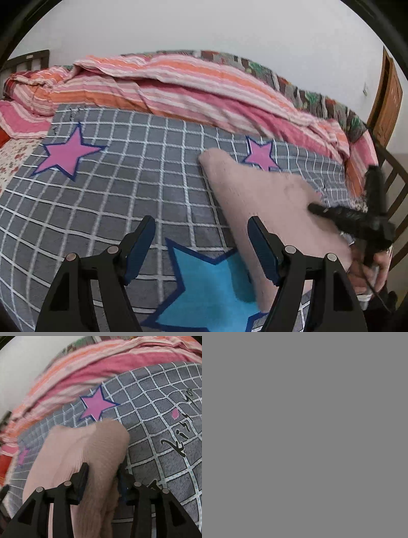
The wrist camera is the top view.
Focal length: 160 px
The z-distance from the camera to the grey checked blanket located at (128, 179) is 246 mm.
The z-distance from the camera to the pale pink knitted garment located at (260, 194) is 241 mm.
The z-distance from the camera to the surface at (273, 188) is 261 mm.
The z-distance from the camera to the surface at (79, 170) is 220 mm.
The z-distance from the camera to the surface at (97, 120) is 297 mm.
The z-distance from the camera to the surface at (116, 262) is 64 mm.
